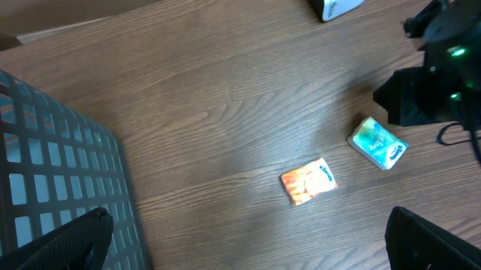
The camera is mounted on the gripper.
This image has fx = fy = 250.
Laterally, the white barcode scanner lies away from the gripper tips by sixteen centimetres right.
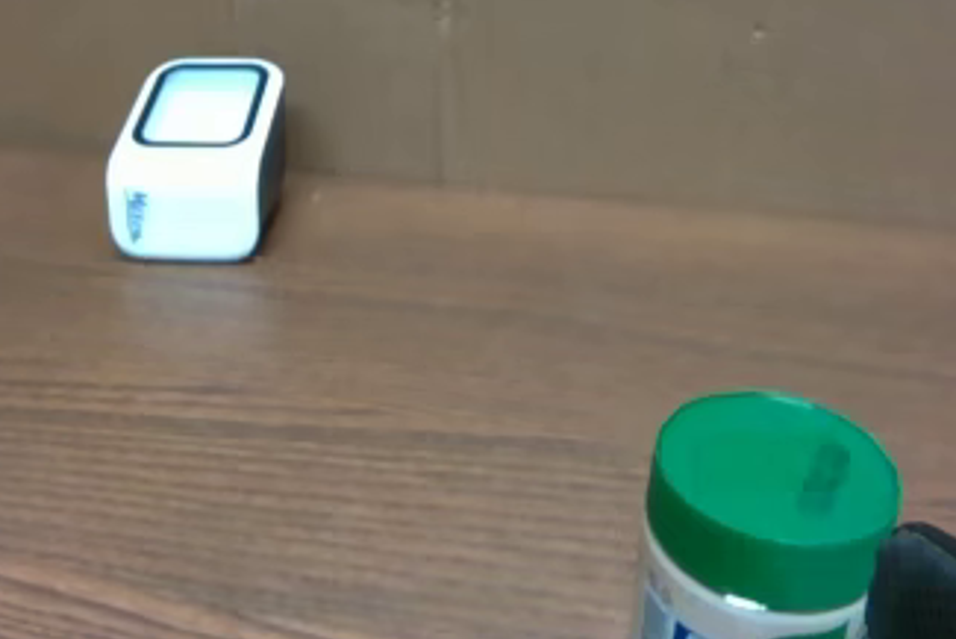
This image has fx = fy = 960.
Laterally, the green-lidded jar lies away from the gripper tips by nine centimetres right.
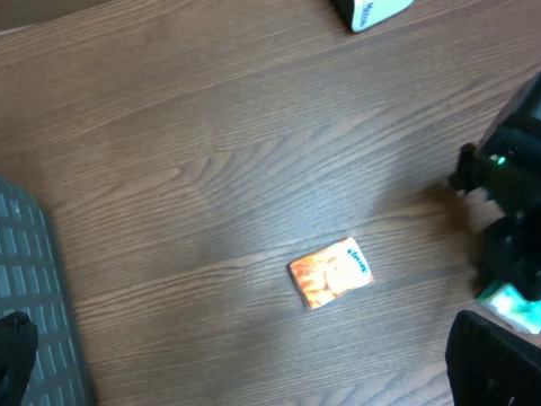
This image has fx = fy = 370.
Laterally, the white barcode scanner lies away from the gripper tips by sixteen centimetres right.
